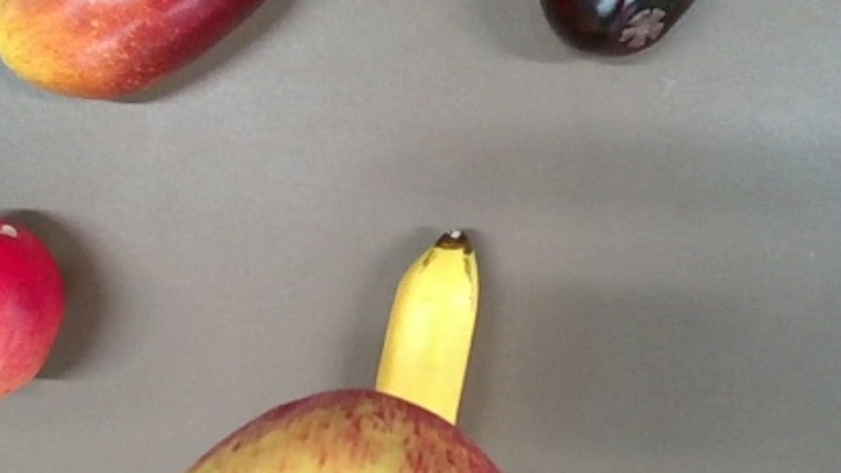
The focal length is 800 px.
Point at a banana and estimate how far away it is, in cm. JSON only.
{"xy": [432, 317], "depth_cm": 33.1}
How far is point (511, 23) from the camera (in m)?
0.34
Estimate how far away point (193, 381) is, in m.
0.38
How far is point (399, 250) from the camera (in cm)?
36.2
